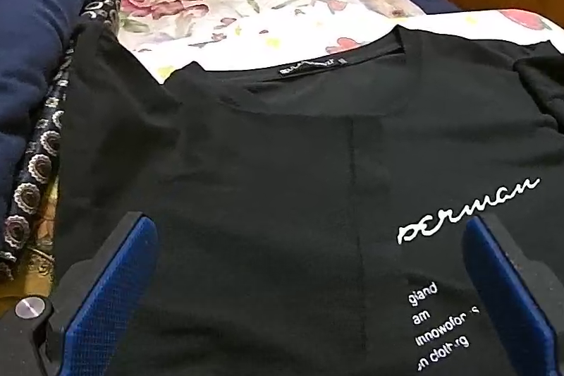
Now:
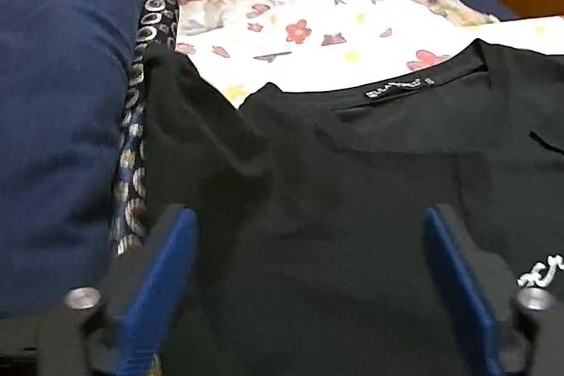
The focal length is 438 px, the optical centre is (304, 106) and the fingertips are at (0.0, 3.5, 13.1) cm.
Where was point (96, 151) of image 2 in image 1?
[21, 85]
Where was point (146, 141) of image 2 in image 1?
[68, 89]
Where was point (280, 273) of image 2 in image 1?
[171, 205]
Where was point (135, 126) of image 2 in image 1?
[64, 81]
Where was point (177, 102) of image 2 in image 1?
[93, 58]
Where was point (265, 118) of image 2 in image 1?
[182, 88]
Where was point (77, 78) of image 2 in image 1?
[15, 38]
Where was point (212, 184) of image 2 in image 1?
[118, 126]
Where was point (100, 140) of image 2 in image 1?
[26, 79]
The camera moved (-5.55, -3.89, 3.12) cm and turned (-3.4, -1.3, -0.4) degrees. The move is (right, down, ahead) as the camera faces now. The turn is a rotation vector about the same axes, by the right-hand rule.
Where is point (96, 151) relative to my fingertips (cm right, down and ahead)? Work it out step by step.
Same point in image 1: (21, 85)
Lens distortion: too large to triangulate
Estimated depth ≈ 15.2 cm
Right of the camera ≈ -7.9 cm
Down from the camera ≈ 1.7 cm
Offset = (right, down, depth) - fingertips = (-7.9, 1.7, 15.2) - (0.0, 3.5, 13.1) = (-7.9, -1.8, 2.1) cm
Would closing now pinch that exact spot? no
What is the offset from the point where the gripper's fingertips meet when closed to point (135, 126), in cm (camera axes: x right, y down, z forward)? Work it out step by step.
Same point in image 1: (64, 81)
Lens distortion: too large to triangulate
Estimated depth ≈ 19.5 cm
Right of the camera ≈ -8.0 cm
Down from the camera ≈ 0.9 cm
Offset = (right, down, depth) - fingertips = (-8.0, 0.9, 19.5) - (0.0, 3.5, 13.1) = (-8.0, -2.6, 6.4) cm
Would closing now pinch that exact spot? no
